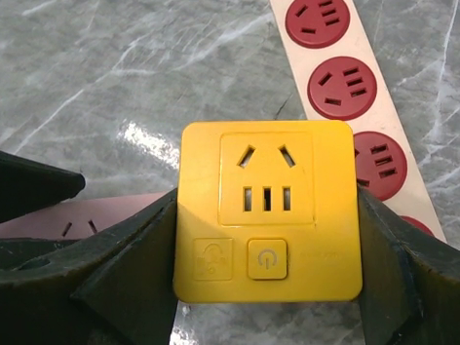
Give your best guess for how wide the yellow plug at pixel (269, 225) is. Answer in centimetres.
~5.7 centimetres
